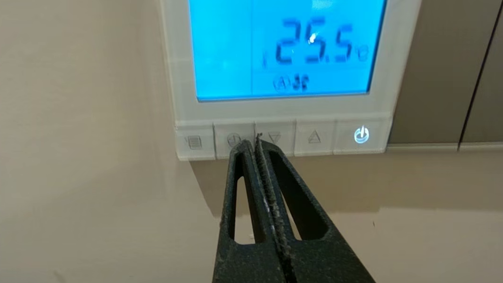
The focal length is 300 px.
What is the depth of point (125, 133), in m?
0.133
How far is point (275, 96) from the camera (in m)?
0.109
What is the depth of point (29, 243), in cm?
16.6
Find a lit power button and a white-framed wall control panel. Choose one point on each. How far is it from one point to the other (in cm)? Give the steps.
Lit power button: at (361, 134), depth ≈ 11.5 cm
White-framed wall control panel: at (286, 107), depth ≈ 11.1 cm
Difference in the image plane ≈ 3.1 cm
Depth difference = 11.5 − 11.1 = 0.4 cm
Total distance = √(difference in the image plane² + depth difference²) = √(3.1² + 0.4²) = 3.1 cm
